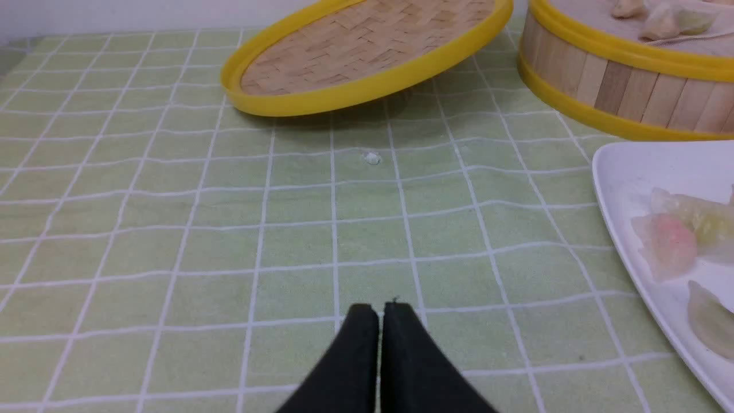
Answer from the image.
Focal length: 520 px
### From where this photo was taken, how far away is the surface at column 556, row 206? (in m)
0.347 metres

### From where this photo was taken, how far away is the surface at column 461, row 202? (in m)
0.349 metres

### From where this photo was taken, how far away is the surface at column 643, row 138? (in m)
0.398 metres

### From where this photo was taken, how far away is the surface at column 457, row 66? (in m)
0.497 metres

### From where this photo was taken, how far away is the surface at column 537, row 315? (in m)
0.282 metres

